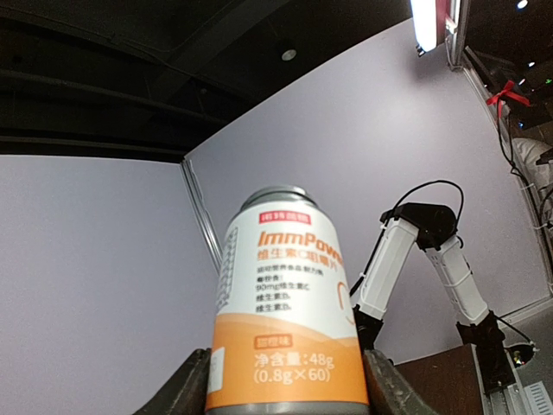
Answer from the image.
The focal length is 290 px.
Q: Of point column 105, row 68 and point column 379, row 311, which sits deeper in the scene?
A: Point column 105, row 68.
Q: Tell me which of point column 270, row 197 and point column 121, row 322 sits nearer to the lens.
A: Point column 270, row 197.
Q: Which of point column 184, row 386 and point column 78, row 134 is at the greater distance from the camera?
A: Point column 78, row 134.
